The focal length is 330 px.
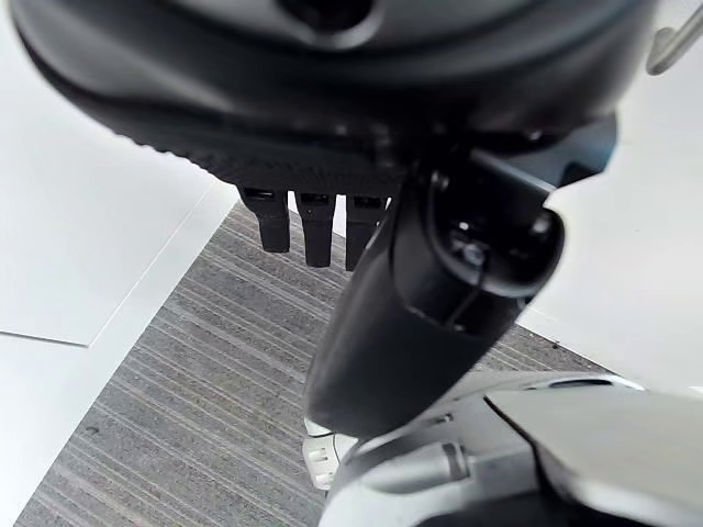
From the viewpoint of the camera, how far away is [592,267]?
0.432m

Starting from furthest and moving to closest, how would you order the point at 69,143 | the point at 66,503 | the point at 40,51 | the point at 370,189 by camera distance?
1. the point at 66,503
2. the point at 69,143
3. the point at 370,189
4. the point at 40,51

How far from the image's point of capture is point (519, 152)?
2.17 inches

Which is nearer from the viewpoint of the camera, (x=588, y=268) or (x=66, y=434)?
(x=588, y=268)

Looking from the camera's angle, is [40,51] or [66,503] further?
[66,503]

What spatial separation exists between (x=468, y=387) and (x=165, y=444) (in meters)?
0.715

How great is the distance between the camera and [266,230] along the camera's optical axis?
132 millimetres

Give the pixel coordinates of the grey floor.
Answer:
(165,372)

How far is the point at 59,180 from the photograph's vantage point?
0.396 m

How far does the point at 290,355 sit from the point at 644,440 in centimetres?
66.1

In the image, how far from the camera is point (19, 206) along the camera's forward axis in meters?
0.367

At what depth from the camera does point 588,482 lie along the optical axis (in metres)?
0.054

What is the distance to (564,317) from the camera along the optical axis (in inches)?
25.67

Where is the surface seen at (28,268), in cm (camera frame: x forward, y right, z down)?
(40.4, -41.5, -1.0)

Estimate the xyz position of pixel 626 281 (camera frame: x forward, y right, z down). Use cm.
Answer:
(42.6, 33.3, 0.7)

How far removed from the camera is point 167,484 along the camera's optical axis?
0.607 metres

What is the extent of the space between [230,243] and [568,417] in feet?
2.504

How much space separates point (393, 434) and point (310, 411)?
23mm
